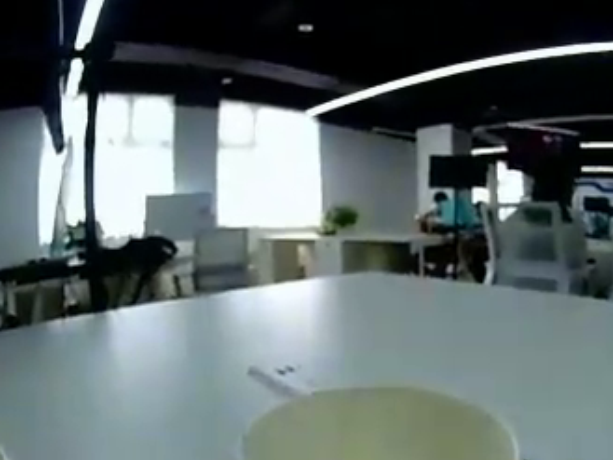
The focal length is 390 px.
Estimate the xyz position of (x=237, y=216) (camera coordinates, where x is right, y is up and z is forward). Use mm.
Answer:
(-961, 198, 5476)

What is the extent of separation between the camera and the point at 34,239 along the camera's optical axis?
3914 mm

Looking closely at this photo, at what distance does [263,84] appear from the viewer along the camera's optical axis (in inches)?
214.73

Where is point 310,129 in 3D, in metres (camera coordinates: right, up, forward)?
(0.030, 1.610, 6.176)

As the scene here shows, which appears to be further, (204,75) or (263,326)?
(204,75)

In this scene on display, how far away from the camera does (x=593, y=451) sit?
16.3 cm

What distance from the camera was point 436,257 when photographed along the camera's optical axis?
4.22 metres

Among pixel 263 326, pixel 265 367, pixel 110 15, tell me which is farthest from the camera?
pixel 110 15

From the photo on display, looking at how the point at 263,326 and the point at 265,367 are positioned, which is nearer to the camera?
the point at 265,367

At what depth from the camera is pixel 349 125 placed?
252.27 inches

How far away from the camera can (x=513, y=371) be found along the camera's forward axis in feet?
1.01

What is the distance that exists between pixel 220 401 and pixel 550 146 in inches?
109.30

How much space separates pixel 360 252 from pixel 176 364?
3.79 m

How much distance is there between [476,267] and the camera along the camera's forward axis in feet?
12.61

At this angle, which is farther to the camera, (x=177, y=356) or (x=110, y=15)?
(x=110, y=15)

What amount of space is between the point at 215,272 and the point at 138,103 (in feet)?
9.74

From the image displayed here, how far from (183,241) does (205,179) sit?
0.92 m

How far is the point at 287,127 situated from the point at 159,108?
201.6 cm

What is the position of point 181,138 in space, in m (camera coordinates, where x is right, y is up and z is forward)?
(-1.668, 1.249, 5.003)

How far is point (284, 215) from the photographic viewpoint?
19.280 feet

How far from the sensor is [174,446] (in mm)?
220

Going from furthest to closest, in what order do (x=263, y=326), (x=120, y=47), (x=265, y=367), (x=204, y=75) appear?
(x=204, y=75) → (x=120, y=47) → (x=263, y=326) → (x=265, y=367)

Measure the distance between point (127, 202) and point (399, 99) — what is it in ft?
13.13
